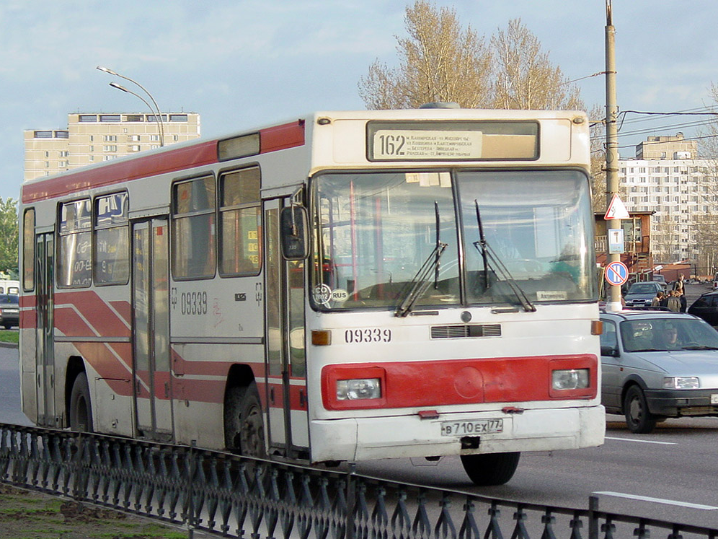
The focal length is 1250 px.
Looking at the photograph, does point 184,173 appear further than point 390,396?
Yes

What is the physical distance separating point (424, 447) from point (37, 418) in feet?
24.1

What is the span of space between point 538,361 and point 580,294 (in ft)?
2.08

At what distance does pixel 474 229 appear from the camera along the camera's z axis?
9078 millimetres

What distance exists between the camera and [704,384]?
14.8 m

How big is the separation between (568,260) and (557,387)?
0.96m

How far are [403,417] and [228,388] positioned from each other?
205cm

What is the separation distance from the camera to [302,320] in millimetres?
8992

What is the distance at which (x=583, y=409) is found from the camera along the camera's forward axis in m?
9.24

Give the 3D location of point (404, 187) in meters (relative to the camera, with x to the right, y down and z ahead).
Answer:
(0.33, -0.60, 9.04)

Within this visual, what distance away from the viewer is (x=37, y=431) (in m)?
9.82

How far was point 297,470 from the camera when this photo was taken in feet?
22.3

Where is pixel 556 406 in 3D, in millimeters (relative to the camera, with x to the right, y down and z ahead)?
(1452, 1009, 9179)

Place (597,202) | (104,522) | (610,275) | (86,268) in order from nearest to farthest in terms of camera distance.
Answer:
(104,522)
(86,268)
(610,275)
(597,202)

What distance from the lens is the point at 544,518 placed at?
5312 millimetres

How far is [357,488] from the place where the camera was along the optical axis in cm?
629

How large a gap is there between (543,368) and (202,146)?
3.62 metres

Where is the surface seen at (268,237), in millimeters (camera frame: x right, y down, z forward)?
(-700, -245, 9641)

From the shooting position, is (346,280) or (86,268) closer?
(346,280)

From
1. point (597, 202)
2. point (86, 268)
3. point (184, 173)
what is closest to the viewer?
point (184, 173)

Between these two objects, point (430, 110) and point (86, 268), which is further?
point (86, 268)

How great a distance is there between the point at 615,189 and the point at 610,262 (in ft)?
5.34

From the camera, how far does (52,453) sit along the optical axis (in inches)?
382
